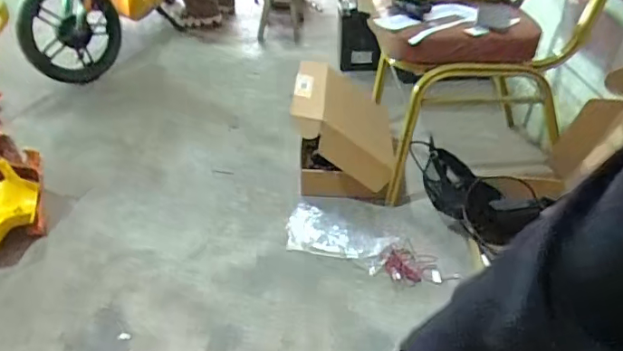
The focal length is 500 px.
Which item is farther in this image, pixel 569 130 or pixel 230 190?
pixel 230 190

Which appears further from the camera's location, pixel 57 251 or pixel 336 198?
pixel 336 198

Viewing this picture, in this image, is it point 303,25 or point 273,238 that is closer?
point 273,238

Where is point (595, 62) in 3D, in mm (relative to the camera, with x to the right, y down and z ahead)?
(787, -313, 1398)

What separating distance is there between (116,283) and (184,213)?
24.1 centimetres

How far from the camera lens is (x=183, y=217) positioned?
1.230 m

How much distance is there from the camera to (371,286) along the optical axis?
44.65 inches

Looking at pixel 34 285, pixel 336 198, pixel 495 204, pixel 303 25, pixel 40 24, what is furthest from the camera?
pixel 303 25

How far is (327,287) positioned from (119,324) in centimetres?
43.8

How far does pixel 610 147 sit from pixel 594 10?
33.7 cm

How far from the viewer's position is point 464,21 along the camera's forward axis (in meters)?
1.157

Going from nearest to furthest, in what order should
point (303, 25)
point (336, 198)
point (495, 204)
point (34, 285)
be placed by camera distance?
point (34, 285) → point (495, 204) → point (336, 198) → point (303, 25)

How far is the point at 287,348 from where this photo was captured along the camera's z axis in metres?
1.003

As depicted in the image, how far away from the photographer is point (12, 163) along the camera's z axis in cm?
125.5

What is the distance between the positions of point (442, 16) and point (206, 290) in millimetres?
809

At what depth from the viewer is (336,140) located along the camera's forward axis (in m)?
1.217

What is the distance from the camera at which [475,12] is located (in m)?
1.169

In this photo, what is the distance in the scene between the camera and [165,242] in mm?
1174

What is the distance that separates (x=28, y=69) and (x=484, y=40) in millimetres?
1423

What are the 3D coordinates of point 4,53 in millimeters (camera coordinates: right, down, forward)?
(-979, -389, 1611)

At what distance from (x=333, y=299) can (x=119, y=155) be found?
724 mm

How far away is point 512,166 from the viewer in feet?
4.546

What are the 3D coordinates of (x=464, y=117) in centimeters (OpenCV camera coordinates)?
(46.8, -17.8, 153.8)
